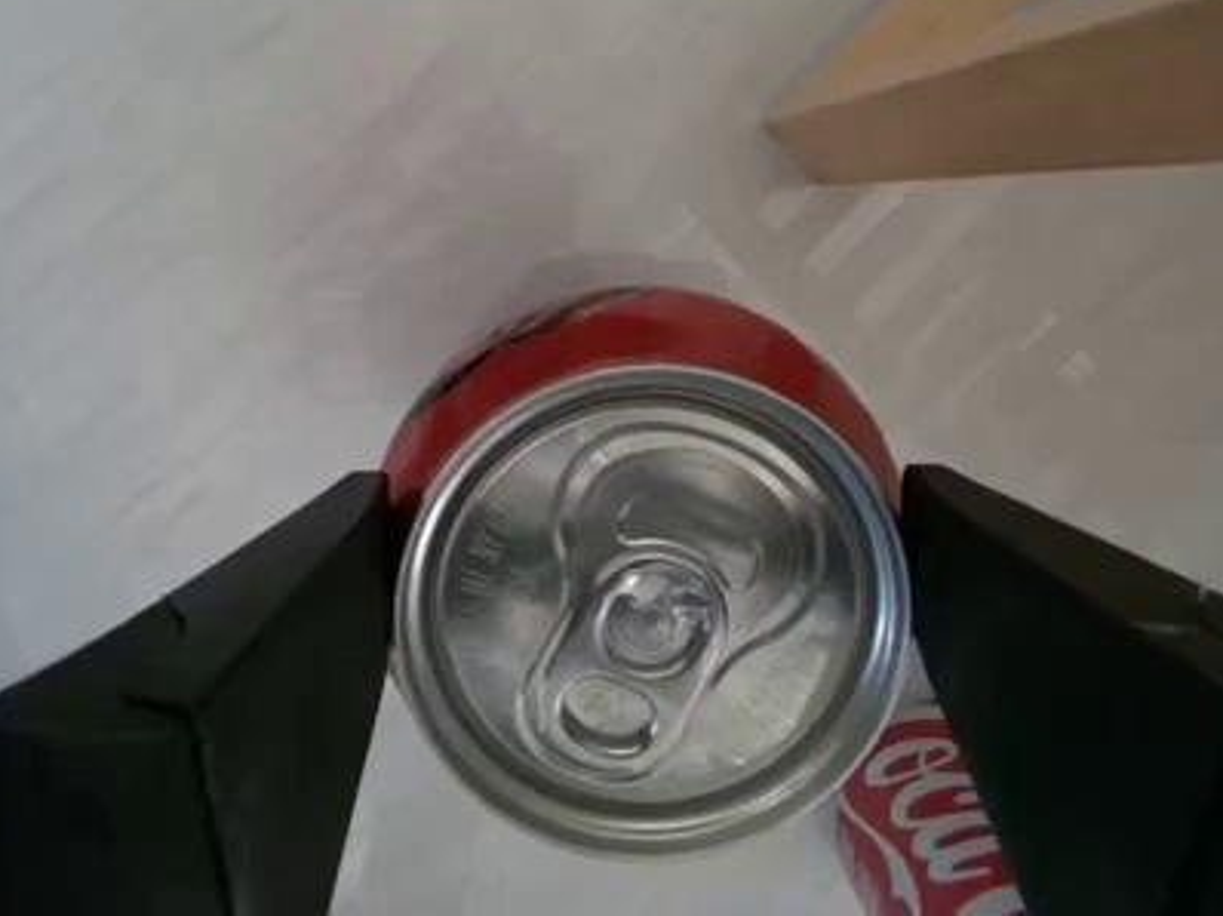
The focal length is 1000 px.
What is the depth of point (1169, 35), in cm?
9.4
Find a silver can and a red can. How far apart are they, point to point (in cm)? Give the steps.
Silver can: at (652, 597), depth ~ 10.2 cm
Red can: at (631, 327), depth ~ 10.2 cm
Gap across the image ~ 2.8 cm
Depth gap = 10.2 - 10.2 = 0.0 cm
Total distance = sqrt(gap across the image**2 + depth gap**2) = sqrt(2.8**2 + 0.0**2) = 2.8 cm
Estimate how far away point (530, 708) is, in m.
0.10
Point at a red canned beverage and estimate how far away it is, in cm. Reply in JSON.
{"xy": [917, 840], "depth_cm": 20.0}
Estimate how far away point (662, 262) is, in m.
0.22
